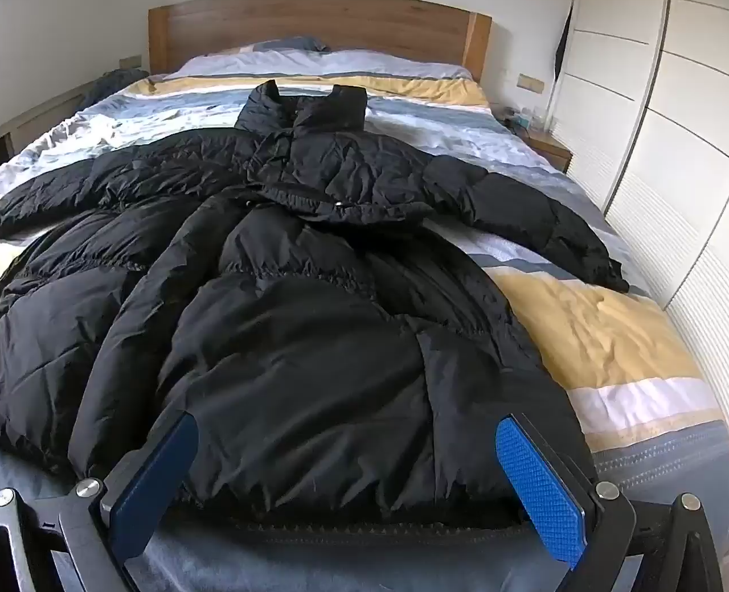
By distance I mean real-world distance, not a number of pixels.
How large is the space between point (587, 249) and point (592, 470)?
0.409 meters

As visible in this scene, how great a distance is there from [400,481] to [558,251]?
1.397 feet

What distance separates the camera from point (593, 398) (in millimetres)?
302

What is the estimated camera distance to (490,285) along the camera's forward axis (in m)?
0.351

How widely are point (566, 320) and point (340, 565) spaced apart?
0.362 meters

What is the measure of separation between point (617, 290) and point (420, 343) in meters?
0.416

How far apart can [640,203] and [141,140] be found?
1768 millimetres

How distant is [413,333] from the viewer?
10.88 inches

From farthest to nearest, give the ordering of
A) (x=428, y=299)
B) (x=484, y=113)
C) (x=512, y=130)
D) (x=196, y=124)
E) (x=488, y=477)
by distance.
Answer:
(x=512, y=130), (x=484, y=113), (x=196, y=124), (x=428, y=299), (x=488, y=477)

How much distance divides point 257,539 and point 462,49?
6.932ft

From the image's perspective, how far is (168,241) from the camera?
29.0cm

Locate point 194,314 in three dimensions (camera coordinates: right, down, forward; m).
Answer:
(-0.117, 0.012, 0.222)

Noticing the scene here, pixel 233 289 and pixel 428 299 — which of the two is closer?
pixel 233 289

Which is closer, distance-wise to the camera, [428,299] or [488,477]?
[488,477]

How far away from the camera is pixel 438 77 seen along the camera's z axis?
4.511 feet

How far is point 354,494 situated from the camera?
0.493ft

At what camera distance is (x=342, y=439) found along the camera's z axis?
0.171 meters

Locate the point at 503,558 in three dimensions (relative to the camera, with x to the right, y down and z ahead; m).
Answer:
(0.103, 0.185, 0.184)

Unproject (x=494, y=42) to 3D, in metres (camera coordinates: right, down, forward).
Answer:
(0.757, -1.453, 1.526)

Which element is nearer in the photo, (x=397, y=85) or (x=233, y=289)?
(x=233, y=289)

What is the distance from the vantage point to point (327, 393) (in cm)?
19.6

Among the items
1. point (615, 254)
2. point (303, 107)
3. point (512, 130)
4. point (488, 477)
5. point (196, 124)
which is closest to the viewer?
point (488, 477)

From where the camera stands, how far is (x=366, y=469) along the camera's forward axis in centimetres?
15.9
